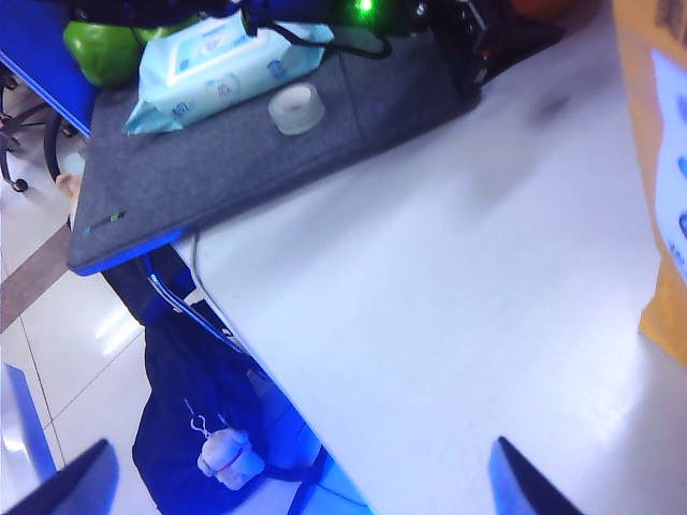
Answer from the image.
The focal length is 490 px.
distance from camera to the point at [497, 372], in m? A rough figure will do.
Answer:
about 0.28 m
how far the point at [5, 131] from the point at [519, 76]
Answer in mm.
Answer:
about 3296 mm
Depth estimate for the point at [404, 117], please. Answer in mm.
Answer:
about 396 mm
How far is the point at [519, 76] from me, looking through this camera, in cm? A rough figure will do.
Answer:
about 39 cm
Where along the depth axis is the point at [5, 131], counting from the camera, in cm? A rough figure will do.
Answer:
about 284 cm
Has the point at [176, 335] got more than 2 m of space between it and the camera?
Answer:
no
